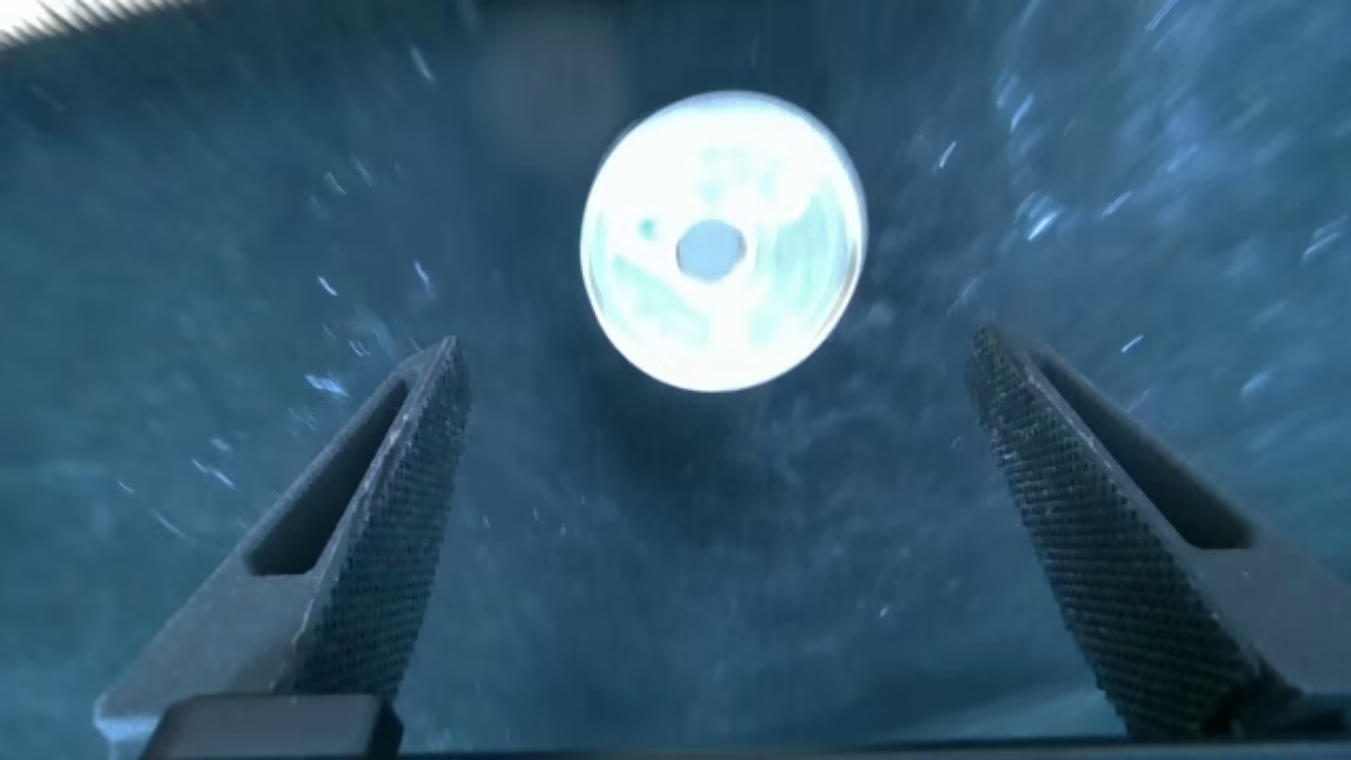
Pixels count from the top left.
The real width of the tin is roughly 6.6 centimetres.
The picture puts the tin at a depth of 15.7 centimetres.
